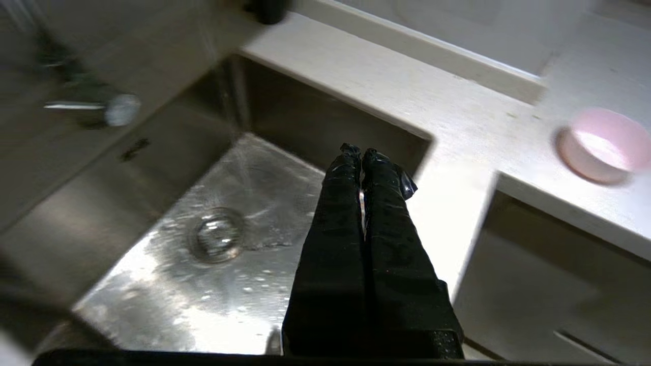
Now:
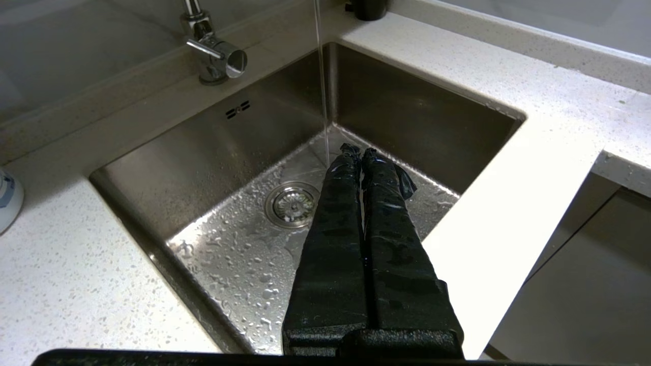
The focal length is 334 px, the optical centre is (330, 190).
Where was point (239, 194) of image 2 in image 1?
[154, 232]
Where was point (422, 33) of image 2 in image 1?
[330, 40]
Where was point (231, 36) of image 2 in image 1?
[108, 60]
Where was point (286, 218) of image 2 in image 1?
[210, 251]
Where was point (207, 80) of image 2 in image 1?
[87, 122]
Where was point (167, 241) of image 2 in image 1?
[73, 307]
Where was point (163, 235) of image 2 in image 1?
[67, 300]
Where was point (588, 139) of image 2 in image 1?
[486, 159]
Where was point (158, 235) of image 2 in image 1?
[60, 303]
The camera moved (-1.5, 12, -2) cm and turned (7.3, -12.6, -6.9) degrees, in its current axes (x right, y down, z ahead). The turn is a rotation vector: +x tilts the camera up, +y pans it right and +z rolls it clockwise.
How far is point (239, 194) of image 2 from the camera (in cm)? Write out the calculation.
In image 1: (154, 232)
Lens distortion: small
Without the rotation = (154, 232) rotated by (-7.3, 12.6, 6.9) degrees = (231, 255)
Parallax in y = 255 - 194 = 61 px
Pixels from centre = 255 - 190 = 65 px
Depth = (focal length * move down - pixels from centre * move ahead) / parallax = (334 * 12 - 65 * (-2)) / 61 = (4008 - (-130)) / 61 = 4138 / 61 = 67.8 cm
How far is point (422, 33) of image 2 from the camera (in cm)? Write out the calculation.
In image 1: (330, 40)
Lens distortion: small
Without the rotation = (330, 40) rotated by (-7.3, 12.6, 6.9) degrees = (418, 91)
Parallax in y = 91 - 33 = 58 px
Pixels from centre = 91 - 190 = -99 px
Depth = (focal length * move down - pixels from centre * move ahead) / parallax = (334 * 12 - (-99) * (-2)) / 58 = (4008 - 198) / 58 = 3810 / 58 = 65.7 cm
